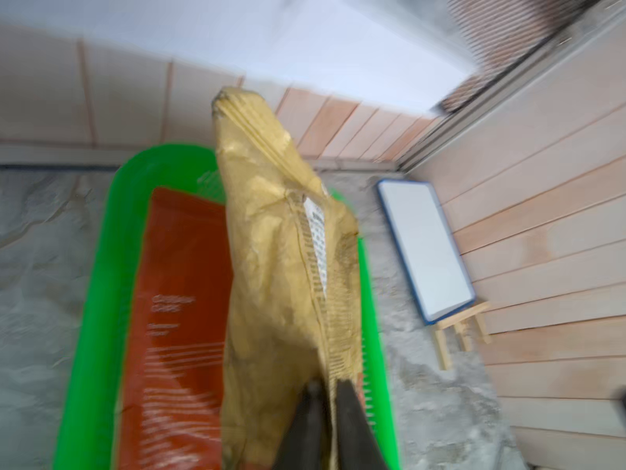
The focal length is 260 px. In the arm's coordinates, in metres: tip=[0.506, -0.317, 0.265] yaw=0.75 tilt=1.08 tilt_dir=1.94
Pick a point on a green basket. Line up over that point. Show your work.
Green basket: at (178, 167)
Where the gripper would land: (196, 390)
Error right in the picture: about -0.070 m
Error up in the picture: about 0.166 m
Picture right, in the arm's axes = (cos(yaw), sin(yaw)) = (cos(0.75), sin(0.75)) = (0.732, 0.682)
Picture up, in the arm's axes = (-sin(yaw), cos(yaw)) = (-0.682, 0.732)
Move = error right * picture right + error up * picture up = -0.070 * (0.732, 0.682) + 0.166 * (-0.682, 0.732) = (-0.164, 0.074) m
Goal = tip + move = (0.506, -0.317) + (-0.164, 0.074) = (0.342, -0.243) m
Distance to move = sqrt((-0.164)^2 + 0.074^2) = 0.180 m
Lined up to begin with (within 0.02 m)? 0.180 >= 0.02, so no
